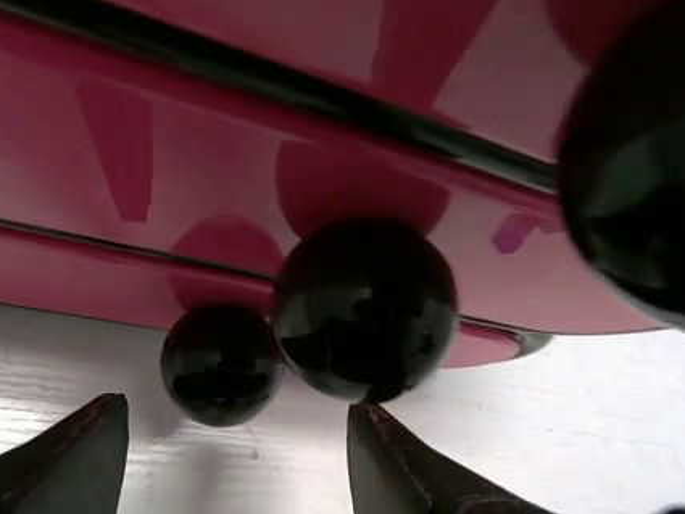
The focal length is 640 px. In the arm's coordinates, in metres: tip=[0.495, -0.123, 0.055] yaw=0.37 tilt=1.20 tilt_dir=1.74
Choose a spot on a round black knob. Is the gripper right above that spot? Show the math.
Round black knob: pixel (363, 300)
Spot straight below the gripper: (234, 410)
Gap right in the picture ≈ -0.010 m (measured in the arm's xy plane; from this camera angle, the point appears right of the landing spot)
Gap up in the picture ≈ 0.007 m
Picture right, in the arm's axes = (cos(yaw), sin(yaw)) = (cos(0.37), sin(0.37)) = (0.932, 0.362)
Picture up, in the arm's axes = (-sin(yaw), cos(yaw)) = (-0.362, 0.932)
Move = gap right · picture right + gap up · picture up = -0.010 · (0.932, 0.362) + 0.007 · (-0.362, 0.932) = (-0.012, 0.003) m
New position = tip + move = (0.495, -0.123) + (-0.012, 0.003) = (0.483, -0.120) m
Length of the move = √((-0.012)² + 0.003²) = 0.012 m
Lined up (within 0.02 m)? 0.012 < 0.02, so yes
